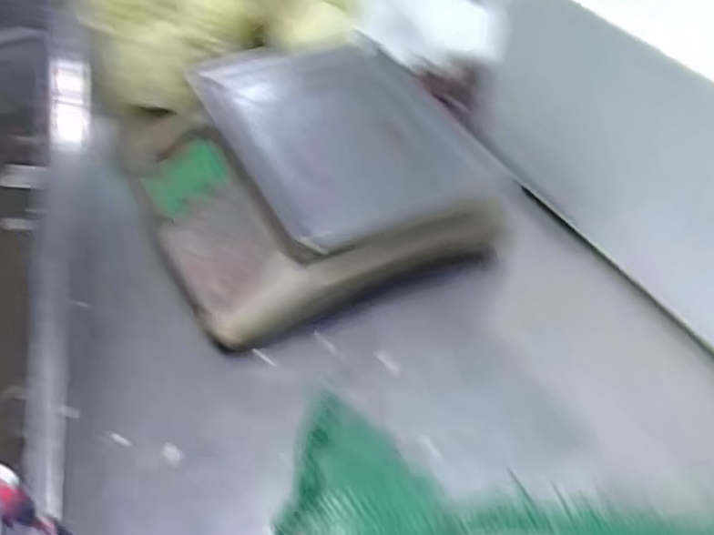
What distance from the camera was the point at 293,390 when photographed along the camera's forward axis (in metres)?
0.682

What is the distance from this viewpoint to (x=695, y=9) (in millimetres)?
961

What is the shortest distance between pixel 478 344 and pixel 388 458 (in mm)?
203

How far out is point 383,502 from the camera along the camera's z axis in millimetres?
560

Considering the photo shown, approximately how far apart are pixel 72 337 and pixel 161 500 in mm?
200

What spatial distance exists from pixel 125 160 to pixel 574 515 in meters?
0.632

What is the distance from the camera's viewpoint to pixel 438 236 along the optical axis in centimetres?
71.8

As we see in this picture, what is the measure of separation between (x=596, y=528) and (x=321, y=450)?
0.769 feet

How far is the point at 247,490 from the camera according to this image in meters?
0.594

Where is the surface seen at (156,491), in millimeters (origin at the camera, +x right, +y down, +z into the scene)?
(-167, 187, 595)

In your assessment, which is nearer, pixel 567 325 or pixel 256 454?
pixel 256 454

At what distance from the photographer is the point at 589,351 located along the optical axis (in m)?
0.768

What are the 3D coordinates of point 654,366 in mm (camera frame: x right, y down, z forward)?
(313, 104, 752)

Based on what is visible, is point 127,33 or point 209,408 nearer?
point 209,408

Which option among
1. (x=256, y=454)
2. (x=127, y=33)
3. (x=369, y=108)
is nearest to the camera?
(x=256, y=454)

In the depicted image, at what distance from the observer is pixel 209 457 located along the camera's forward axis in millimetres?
622

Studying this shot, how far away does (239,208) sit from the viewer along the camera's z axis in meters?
0.757

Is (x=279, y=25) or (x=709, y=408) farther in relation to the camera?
(x=279, y=25)

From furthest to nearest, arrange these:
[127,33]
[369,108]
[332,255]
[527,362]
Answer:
[127,33] → [369,108] → [527,362] → [332,255]

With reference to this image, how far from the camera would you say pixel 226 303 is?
0.718 m

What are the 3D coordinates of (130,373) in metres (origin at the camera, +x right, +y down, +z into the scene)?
(-0.215, 0.101, 0.679)

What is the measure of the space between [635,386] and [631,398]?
0.015 metres

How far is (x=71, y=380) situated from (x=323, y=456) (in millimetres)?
248
